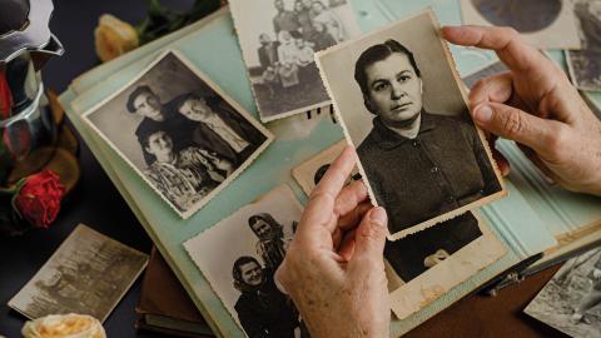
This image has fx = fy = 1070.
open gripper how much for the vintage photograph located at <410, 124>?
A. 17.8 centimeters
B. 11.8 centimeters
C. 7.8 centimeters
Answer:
C
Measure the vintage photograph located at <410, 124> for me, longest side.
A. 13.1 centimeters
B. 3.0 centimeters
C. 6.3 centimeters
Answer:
A
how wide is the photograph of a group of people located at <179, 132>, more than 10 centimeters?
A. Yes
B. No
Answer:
B
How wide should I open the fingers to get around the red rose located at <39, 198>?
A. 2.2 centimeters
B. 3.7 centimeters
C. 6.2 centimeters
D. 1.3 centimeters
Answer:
B
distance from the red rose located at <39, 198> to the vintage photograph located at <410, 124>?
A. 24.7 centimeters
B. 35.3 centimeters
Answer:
A
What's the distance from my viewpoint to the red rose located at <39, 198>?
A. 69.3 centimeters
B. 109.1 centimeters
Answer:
A
